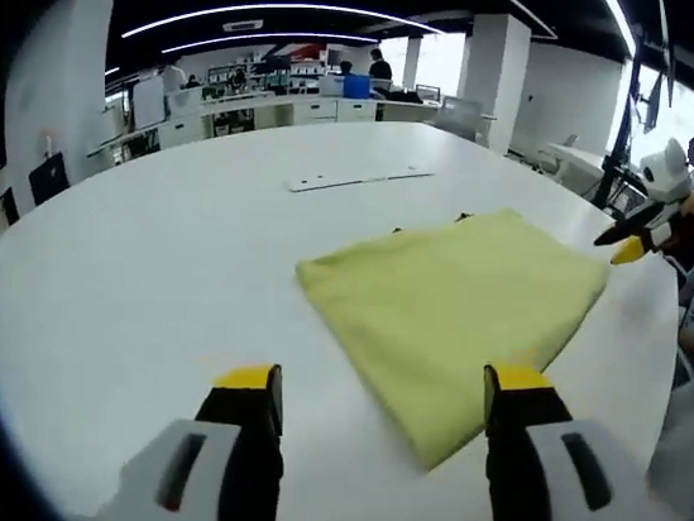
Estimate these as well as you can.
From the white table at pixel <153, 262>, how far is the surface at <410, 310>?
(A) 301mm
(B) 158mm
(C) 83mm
A
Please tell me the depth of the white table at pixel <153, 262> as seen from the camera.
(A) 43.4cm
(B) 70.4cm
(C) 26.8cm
C
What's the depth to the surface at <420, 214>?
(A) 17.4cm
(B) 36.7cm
B
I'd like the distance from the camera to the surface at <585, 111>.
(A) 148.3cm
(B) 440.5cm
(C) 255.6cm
C
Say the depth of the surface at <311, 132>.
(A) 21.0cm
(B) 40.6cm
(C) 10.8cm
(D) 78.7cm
D
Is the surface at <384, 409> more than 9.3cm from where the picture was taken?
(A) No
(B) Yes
B
